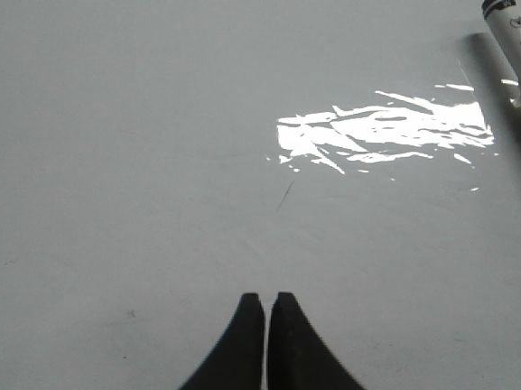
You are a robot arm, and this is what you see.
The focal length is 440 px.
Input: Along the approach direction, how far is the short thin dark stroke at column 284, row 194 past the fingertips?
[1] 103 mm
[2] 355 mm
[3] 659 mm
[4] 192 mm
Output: [1]
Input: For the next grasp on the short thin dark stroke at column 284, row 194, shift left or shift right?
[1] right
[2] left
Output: [1]
